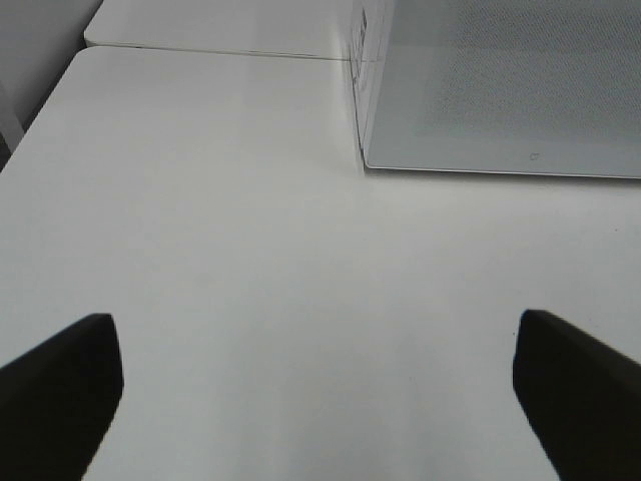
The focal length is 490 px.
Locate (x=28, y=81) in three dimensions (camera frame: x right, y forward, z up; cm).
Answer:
(-35.2, 60.6, 16.6)

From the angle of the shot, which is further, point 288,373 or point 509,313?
point 509,313

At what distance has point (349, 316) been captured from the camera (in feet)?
1.36

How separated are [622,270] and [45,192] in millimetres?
551

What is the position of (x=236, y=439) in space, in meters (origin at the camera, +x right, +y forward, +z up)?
(-0.056, 0.343, -0.152)

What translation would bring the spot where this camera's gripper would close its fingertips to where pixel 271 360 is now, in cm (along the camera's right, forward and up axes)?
(-3.6, 26.2, -7.8)

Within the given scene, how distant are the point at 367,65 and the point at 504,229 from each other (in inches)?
8.23

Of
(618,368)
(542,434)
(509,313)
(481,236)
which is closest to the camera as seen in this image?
(618,368)

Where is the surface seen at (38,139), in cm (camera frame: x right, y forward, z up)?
(-30.9, 55.0, 8.7)

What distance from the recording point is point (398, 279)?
441mm

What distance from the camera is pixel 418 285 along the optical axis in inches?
17.21

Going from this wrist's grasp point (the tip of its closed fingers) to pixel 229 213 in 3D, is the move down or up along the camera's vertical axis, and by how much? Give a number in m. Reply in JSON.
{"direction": "up", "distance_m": 0.036}

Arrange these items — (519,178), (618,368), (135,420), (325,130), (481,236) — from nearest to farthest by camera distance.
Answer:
(618,368) < (135,420) < (481,236) < (519,178) < (325,130)

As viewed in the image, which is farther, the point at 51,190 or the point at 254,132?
the point at 254,132

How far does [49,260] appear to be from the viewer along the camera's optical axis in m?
0.44

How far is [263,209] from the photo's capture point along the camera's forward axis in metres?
0.49

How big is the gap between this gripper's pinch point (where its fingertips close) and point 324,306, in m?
0.30

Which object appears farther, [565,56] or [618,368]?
[565,56]

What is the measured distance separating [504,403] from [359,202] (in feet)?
0.74

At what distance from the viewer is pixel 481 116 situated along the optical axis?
0.46 meters

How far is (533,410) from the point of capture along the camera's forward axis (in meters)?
0.11

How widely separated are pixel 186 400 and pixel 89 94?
420mm

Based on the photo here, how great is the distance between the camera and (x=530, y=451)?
1.134 ft

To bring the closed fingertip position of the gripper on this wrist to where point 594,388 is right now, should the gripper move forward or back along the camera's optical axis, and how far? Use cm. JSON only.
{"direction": "back", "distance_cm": 2.9}

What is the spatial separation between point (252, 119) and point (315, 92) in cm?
9.7

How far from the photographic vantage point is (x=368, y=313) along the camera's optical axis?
41.6cm

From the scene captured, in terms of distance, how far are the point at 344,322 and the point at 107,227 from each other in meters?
0.24
